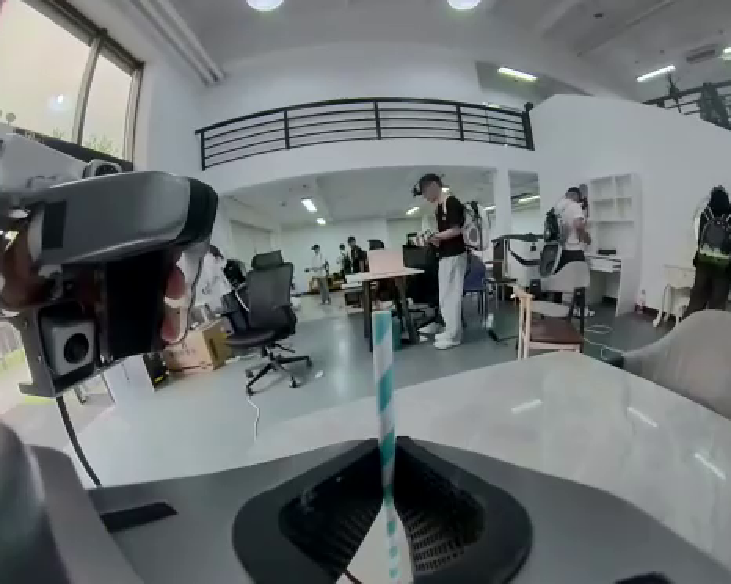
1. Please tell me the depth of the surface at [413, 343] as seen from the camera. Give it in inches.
94.1 in.
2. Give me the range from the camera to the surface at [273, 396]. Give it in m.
1.734 m.
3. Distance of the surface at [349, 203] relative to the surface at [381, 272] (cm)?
401.0 cm.
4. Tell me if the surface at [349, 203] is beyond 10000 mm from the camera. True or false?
False.
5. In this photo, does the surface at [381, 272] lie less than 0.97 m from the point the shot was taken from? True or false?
False.
